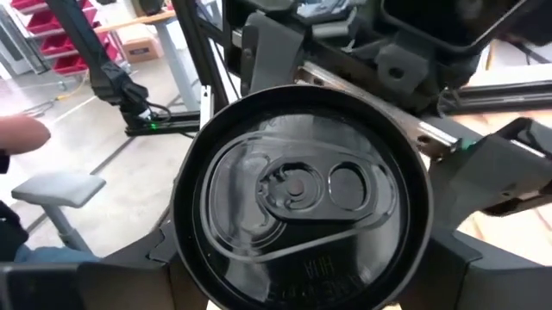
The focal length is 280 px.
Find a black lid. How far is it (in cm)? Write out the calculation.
Position in the image: (302, 207)
Edges: (193, 208), (408, 205)
Apparent size = √((408 − 193)² + (208 − 205)²) = 215 px
Actual size ≈ 4.8 cm
Distance = focal length × actual size ÷ apparent size = 280 × 4.8 ÷ 215 = 6.3 cm
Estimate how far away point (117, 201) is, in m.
1.923
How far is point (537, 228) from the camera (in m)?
0.304
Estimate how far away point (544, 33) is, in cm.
10.5
